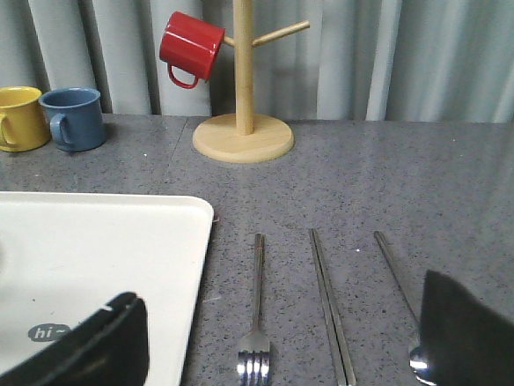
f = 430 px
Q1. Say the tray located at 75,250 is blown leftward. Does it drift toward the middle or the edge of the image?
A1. the edge

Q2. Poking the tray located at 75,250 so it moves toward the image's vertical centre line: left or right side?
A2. left

